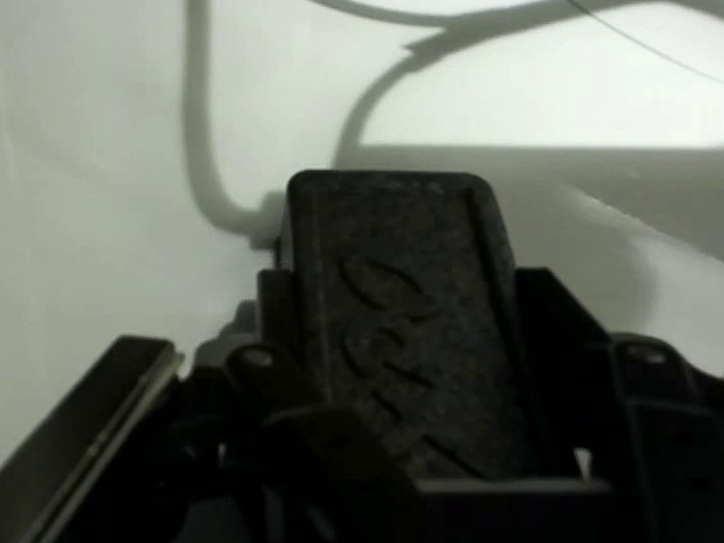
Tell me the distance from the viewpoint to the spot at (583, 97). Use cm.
30.9 centimeters
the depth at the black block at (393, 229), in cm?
16.5 centimeters
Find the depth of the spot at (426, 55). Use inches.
12.1 inches
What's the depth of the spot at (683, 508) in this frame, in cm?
8.9 centimeters
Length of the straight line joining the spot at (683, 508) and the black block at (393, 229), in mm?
89 millimeters
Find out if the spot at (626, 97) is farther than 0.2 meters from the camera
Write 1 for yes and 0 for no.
1
